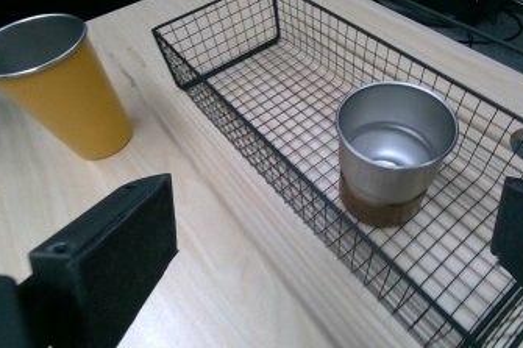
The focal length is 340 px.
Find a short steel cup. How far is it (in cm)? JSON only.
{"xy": [394, 152], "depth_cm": 26.6}
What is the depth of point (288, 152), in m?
0.324
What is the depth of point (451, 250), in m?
0.252
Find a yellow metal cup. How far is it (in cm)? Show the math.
Position in the image: (52, 83)
Edge pixels: (34, 116), (89, 44)
Size in pixels = √((89 - 34)² + (116 - 44)²) = 91 px
Real size ≈ 7.3 cm
Depth = focal length · real size / size in pixels = 340 · 7.3 / 91 = 27.3 cm
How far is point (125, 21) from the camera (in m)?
0.498
